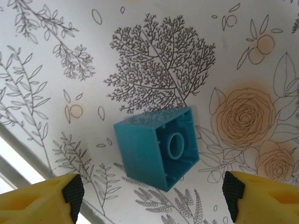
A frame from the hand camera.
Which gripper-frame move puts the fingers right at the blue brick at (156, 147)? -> The fingertips will meet the blue brick at (156, 147) after a gripper-frame move of 0.001m to the right, 0.024m up and 0.003m back.
